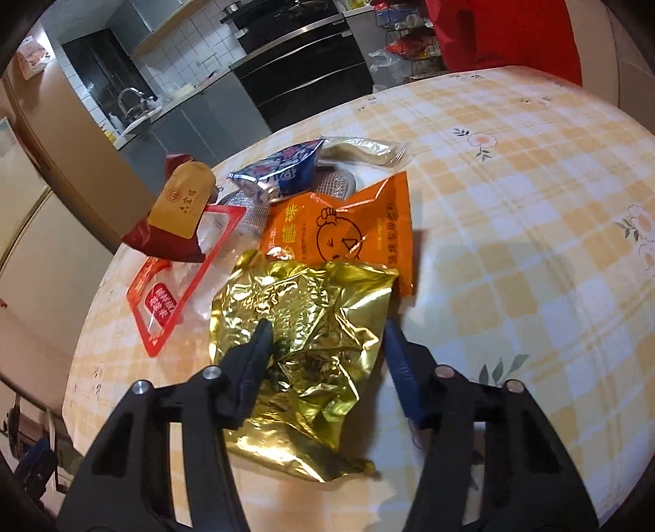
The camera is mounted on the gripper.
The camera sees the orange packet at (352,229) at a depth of 16.0 cm.
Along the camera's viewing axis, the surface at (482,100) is 24.1 cm out.
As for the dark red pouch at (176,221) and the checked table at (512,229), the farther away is the dark red pouch.
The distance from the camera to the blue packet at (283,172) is 18.6 cm.
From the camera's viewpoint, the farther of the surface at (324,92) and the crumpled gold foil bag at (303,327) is the surface at (324,92).
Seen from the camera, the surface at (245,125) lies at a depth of 178.3 cm.
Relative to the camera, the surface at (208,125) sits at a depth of 157.1 cm.
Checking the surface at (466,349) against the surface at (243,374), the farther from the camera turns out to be the surface at (466,349).
